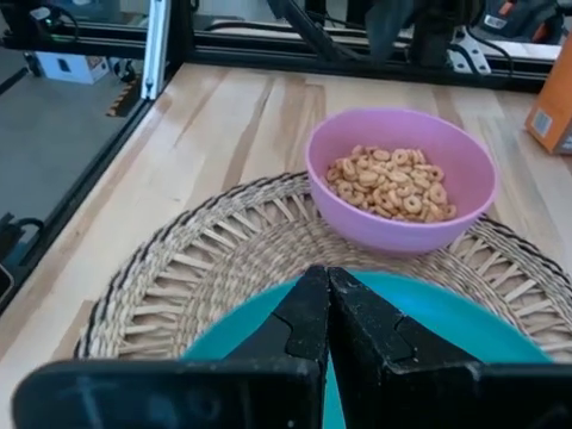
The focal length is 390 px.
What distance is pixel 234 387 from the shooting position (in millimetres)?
35

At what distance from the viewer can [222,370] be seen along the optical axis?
0.035 meters

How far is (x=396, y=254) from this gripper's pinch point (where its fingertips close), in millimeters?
203

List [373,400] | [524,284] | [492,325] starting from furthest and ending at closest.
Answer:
[524,284]
[492,325]
[373,400]

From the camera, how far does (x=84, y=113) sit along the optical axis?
2.176m

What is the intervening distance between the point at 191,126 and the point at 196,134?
0.056 ft

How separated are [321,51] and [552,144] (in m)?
0.322

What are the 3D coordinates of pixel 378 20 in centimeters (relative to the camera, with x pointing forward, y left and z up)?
(31.6, -7.6, 15.9)

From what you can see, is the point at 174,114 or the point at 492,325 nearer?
the point at 492,325

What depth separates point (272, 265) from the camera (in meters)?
0.318

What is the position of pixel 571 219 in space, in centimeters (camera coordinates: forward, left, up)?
(36.9, -27.7, -0.5)

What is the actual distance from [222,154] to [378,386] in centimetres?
39.2

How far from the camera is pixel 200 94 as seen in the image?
52.8 cm

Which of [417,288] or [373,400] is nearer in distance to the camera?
[373,400]

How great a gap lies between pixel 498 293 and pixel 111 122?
2.219 meters

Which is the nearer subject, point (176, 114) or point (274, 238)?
point (274, 238)

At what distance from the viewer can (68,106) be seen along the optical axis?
7.332ft

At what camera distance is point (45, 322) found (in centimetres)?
28.3

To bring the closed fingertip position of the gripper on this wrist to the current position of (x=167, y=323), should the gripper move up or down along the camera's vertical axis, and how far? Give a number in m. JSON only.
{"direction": "down", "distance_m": 0.060}

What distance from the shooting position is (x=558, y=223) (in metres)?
0.365

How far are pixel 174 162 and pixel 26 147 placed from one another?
76.97 inches

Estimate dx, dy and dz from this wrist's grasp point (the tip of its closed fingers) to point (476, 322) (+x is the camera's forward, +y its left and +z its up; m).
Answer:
(0.137, -0.110, -0.050)

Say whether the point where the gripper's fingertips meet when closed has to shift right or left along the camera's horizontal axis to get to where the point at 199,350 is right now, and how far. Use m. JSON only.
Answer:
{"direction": "left", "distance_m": 0.063}

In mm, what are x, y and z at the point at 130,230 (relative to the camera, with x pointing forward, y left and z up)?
(349, 140, -14)

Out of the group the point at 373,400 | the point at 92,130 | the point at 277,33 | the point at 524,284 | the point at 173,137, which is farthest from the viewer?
the point at 92,130

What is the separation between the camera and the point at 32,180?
5.814ft

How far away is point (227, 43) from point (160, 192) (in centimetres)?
33.9
